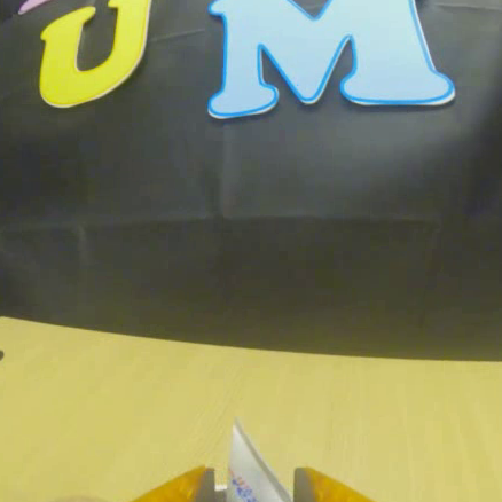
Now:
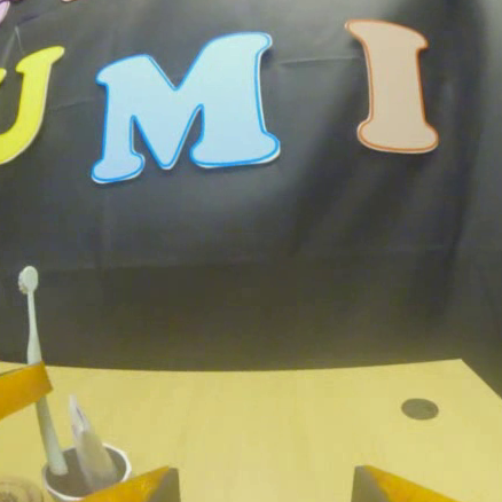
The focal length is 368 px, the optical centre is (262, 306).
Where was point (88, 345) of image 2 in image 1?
[197, 315]
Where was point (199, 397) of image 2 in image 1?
[353, 392]
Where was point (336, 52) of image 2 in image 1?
[495, 3]
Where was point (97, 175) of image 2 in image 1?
[216, 109]
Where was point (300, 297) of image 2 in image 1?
[468, 272]
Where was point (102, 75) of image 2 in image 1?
[216, 5]
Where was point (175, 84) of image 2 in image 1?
[313, 14]
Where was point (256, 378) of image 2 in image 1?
[420, 371]
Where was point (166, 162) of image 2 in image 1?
[308, 95]
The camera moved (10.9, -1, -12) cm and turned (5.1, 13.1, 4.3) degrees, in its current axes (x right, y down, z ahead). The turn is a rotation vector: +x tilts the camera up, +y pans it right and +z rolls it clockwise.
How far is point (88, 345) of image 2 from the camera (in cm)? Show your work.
In image 1: (197, 315)
Lens distortion: too large to triangulate
Estimated depth ≈ 70.0 cm
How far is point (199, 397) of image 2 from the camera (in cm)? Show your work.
In image 1: (353, 392)
Lens distortion: too large to triangulate
Estimated depth ≈ 50.6 cm
